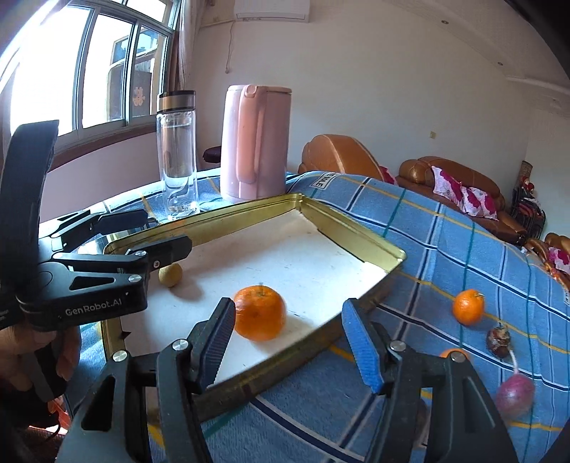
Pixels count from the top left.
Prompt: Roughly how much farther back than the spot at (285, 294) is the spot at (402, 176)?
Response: approx. 203.1 centimeters

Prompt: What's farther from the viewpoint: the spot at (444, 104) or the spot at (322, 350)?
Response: the spot at (444, 104)

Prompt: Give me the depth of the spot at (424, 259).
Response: approx. 28.4 centimeters

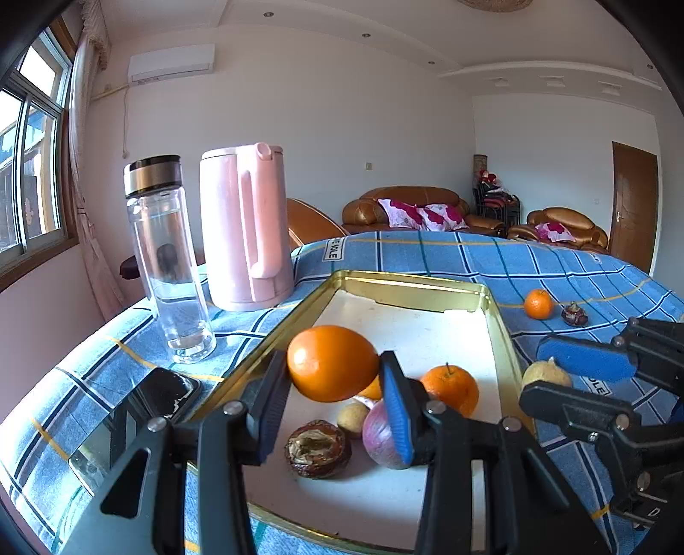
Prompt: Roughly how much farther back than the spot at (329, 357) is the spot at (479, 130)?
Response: approx. 330.2 centimeters

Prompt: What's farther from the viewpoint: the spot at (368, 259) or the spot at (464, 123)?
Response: the spot at (464, 123)

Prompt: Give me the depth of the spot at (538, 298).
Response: approx. 28.1 centimeters

